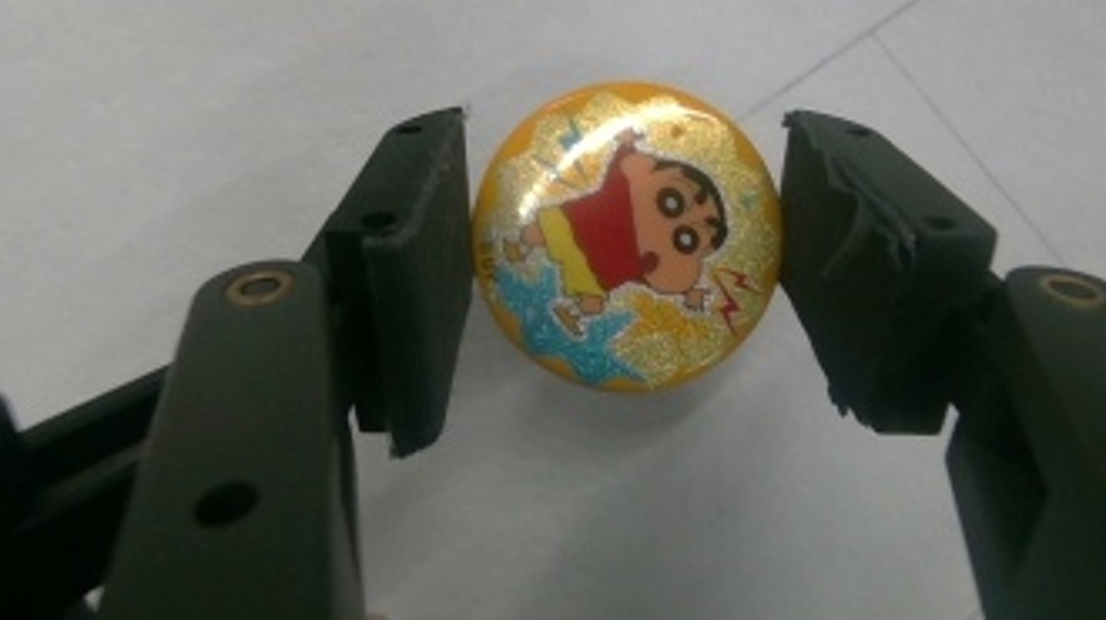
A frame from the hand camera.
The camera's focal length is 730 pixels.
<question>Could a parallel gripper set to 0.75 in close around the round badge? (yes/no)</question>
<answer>no</answer>
